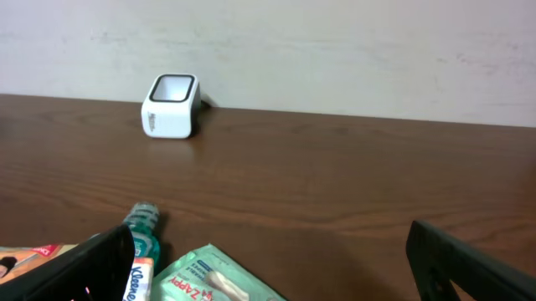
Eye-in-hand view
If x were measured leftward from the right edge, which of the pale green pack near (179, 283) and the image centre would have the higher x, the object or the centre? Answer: the object
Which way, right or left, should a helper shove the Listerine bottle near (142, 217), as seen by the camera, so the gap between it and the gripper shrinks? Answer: right
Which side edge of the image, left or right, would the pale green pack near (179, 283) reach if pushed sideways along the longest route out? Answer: right
